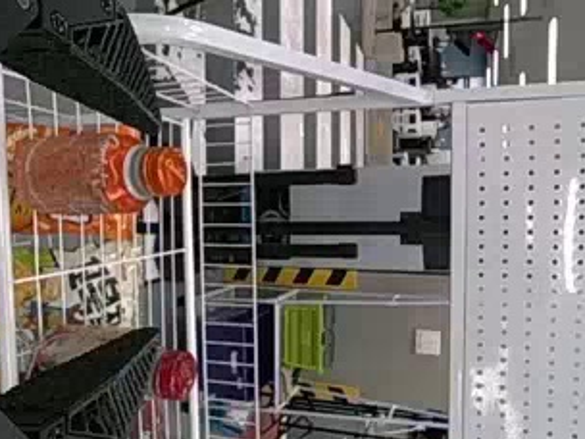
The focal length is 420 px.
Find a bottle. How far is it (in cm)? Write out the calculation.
Pixel: (87, 174)
Endpoints: (16, 174), (187, 174)
Apparent size = 187 - 16 = 171 px
Real size ~ 13.0 cm
Depth = focal length * real size / apparent size = 420 * 13.0 / 171 = 31.9 cm
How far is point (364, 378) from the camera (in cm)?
224.4
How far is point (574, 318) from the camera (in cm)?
44.2
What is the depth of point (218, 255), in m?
2.08
